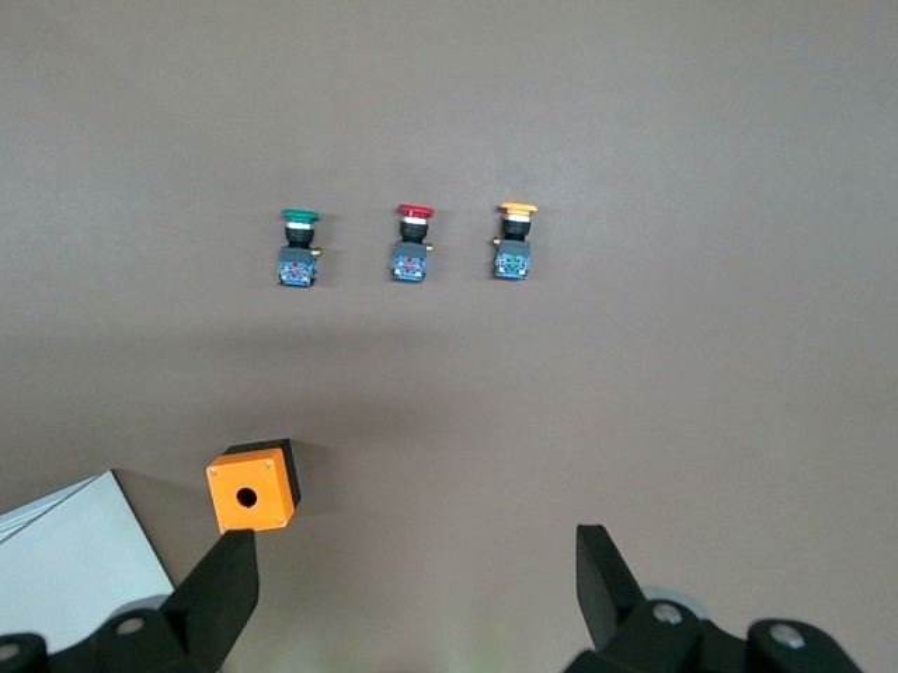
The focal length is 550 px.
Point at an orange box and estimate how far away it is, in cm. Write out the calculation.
Pixel: (254, 483)
Edges: (210, 493), (298, 480)
Apparent size = sqrt((298 - 210)^2 + (493 - 480)^2) = 89 px
True size ≈ 9.1 cm
Distance = focal length * true size / apparent size = 550 * 9.1 / 89 = 56.2 cm
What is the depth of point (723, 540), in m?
0.654
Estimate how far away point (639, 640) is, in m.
0.098
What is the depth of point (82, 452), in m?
0.617
